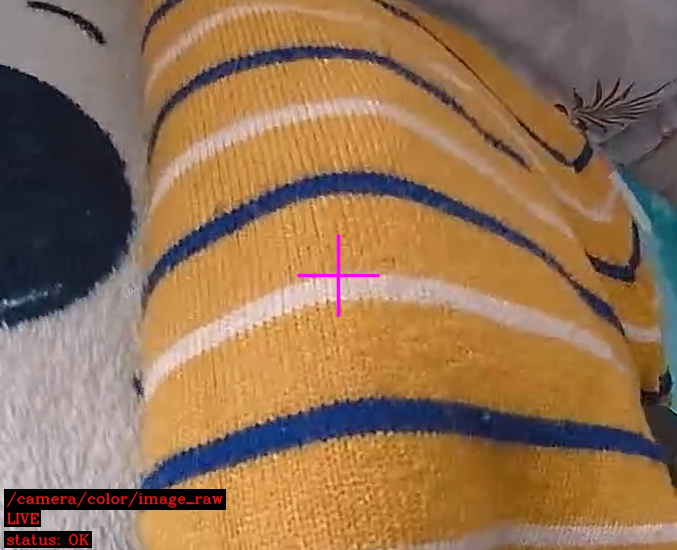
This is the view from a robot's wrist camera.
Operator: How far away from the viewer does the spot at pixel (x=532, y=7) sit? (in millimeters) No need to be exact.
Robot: About 336 millimetres.
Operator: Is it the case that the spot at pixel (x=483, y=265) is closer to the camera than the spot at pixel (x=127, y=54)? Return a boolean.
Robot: True
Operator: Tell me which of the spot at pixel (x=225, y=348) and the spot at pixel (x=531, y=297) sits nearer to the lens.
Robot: The spot at pixel (x=225, y=348).
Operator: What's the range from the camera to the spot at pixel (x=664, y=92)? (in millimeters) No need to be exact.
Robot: About 407 millimetres.
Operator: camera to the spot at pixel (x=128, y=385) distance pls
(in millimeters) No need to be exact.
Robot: About 137 millimetres.
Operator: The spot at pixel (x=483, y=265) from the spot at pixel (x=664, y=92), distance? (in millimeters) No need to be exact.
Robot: About 384 millimetres.
